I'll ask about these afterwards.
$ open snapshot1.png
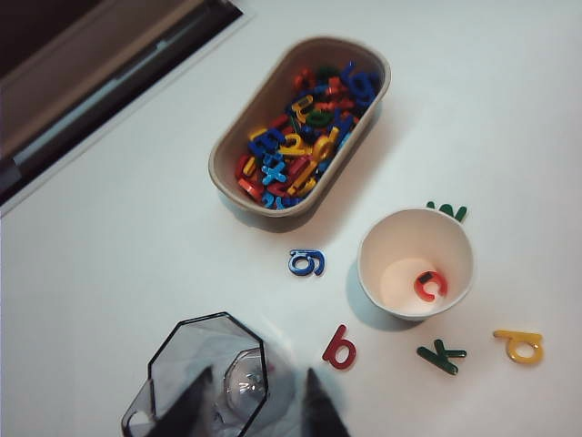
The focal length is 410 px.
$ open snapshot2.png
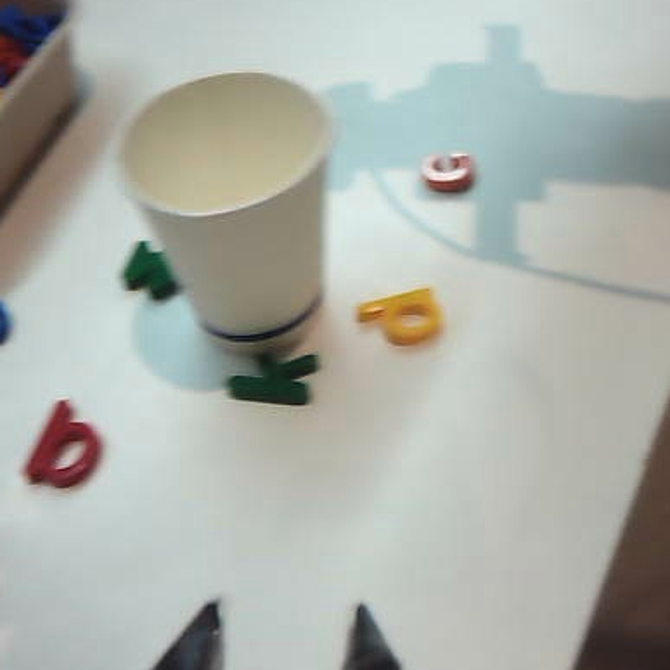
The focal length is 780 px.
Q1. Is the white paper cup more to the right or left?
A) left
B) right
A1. A) left

